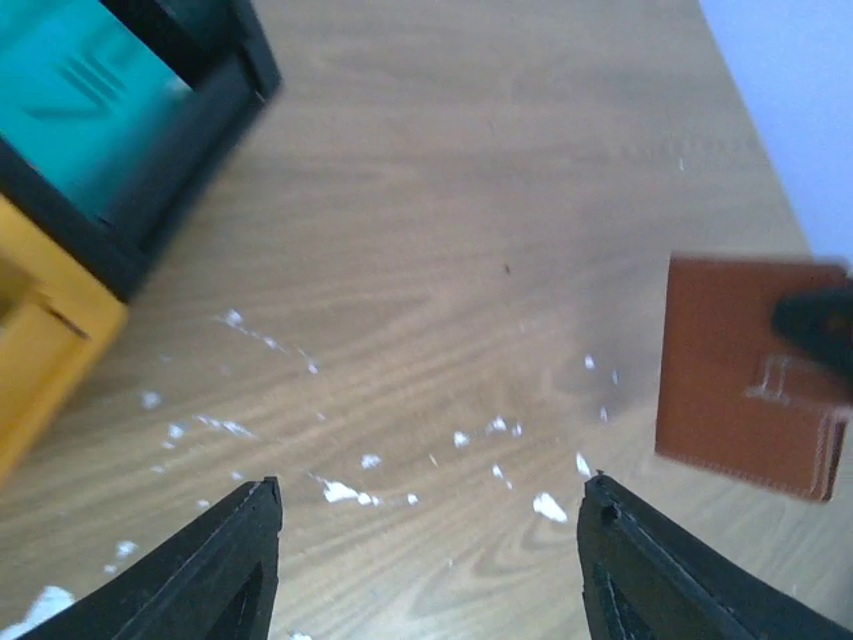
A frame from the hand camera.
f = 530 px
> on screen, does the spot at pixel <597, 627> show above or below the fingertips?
below
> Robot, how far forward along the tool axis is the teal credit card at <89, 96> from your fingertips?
14.2 cm
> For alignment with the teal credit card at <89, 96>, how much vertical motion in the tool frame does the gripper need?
up: 6.6 cm
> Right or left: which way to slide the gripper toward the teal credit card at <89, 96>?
left
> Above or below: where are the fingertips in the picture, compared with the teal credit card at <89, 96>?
below
